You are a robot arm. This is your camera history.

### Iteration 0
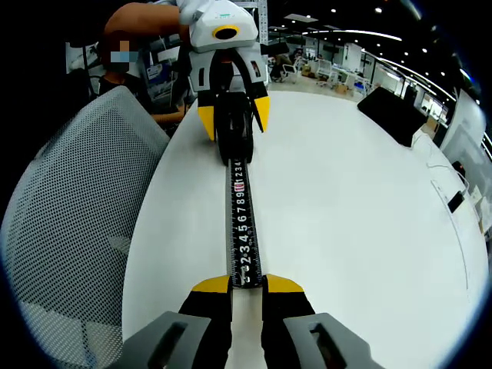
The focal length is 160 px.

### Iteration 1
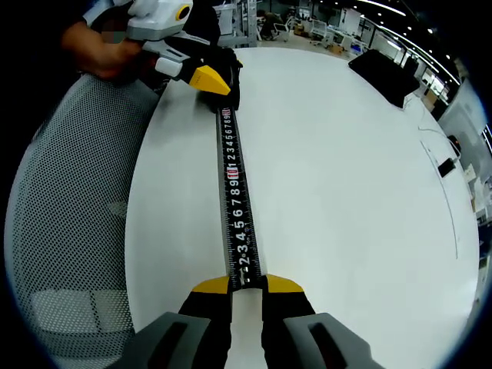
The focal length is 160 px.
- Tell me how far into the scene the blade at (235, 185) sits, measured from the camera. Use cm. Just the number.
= 14.1
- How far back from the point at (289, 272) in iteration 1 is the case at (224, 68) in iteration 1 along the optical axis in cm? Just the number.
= 4.5
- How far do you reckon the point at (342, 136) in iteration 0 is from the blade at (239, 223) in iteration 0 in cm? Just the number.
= 26.3
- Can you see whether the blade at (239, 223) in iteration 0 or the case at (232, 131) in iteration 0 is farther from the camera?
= case
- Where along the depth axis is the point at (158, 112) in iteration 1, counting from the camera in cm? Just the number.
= 21.9
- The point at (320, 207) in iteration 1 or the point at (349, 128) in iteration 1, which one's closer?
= point at (320, 207) in iteration 1
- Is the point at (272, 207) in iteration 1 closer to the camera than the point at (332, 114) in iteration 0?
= Yes.
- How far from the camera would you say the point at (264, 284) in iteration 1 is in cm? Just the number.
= 9.2
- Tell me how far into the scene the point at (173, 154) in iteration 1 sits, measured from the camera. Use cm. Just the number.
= 18.0
